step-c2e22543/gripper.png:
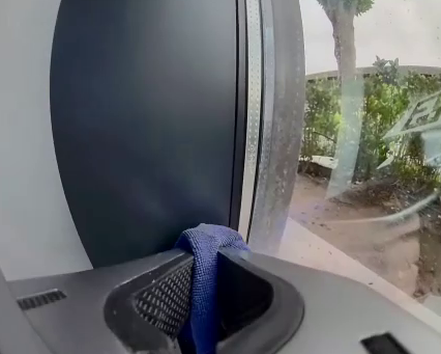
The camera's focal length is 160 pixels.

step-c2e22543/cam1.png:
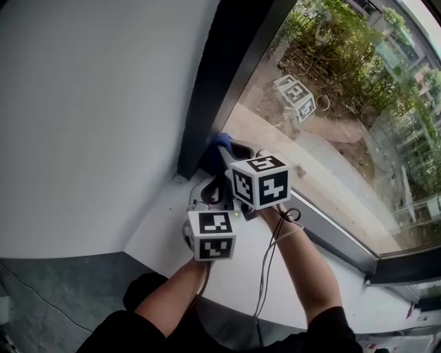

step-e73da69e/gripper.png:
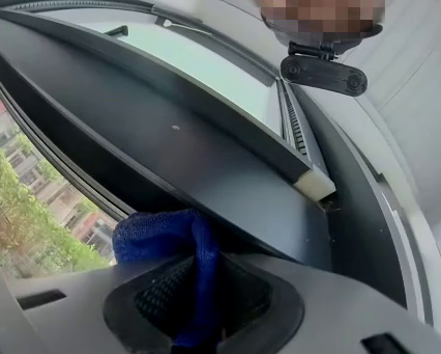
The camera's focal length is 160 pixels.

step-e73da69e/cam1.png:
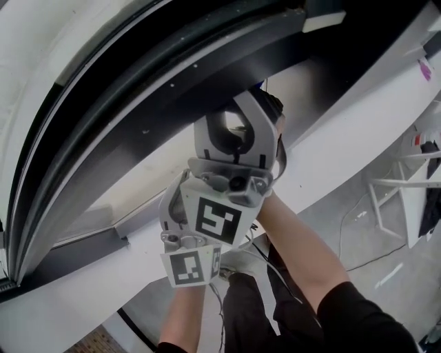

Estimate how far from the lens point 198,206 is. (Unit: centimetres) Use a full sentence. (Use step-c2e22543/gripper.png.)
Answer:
The distance between the camera and point 198,206 comes out to 11.4 centimetres.
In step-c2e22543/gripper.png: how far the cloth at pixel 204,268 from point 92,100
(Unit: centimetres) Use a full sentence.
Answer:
Measured point to point, the cloth at pixel 204,268 and point 92,100 are 11.7 centimetres apart.
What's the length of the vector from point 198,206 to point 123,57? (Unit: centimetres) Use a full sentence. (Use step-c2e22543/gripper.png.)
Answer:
A string stretched from point 198,206 to point 123,57 would measure 10.6 centimetres.
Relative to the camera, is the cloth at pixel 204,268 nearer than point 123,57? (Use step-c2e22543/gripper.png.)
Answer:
no
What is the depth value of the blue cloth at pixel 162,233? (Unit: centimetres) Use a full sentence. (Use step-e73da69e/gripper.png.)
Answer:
The estimated depth of the blue cloth at pixel 162,233 from the camera is 9.3 centimetres.
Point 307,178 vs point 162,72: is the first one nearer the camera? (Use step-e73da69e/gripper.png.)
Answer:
no
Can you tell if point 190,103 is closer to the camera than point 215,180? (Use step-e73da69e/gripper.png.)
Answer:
no
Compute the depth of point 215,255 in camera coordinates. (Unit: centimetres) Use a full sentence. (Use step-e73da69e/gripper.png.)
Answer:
The z-distance from the camera to point 215,255 is 9.7 centimetres.
